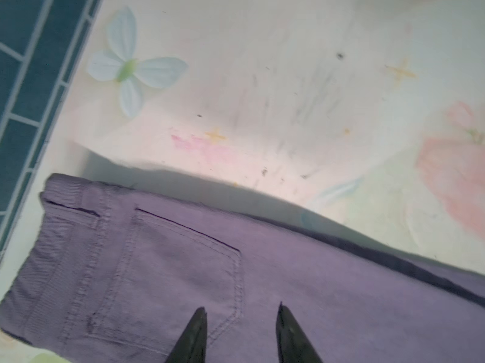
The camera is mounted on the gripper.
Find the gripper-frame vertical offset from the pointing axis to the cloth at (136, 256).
Go 6.8 cm down.

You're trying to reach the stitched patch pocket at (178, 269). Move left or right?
From what I can see, left.

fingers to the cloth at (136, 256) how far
The cloth at (136, 256) is 16.7 cm away.

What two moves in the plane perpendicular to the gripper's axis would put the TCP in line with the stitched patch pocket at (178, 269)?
Move 6.9 cm left and 8.0 cm down.

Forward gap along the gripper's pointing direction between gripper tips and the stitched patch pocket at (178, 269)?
Around 9.7 cm to go.

